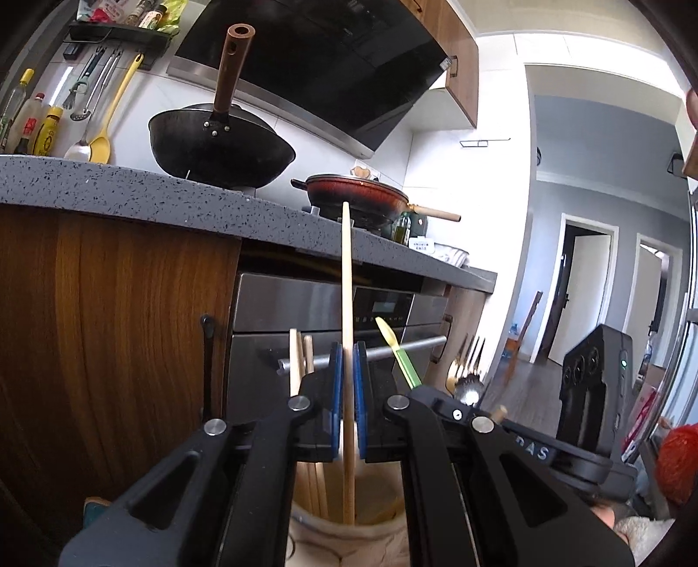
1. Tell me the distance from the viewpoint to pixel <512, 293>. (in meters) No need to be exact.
~0.96 m
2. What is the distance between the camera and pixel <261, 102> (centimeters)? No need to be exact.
~72 cm
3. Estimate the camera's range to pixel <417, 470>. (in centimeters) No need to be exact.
~5 cm
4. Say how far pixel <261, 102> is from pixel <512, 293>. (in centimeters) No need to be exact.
~119 cm
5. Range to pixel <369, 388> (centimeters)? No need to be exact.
~9 cm
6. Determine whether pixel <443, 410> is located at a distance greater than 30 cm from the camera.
no
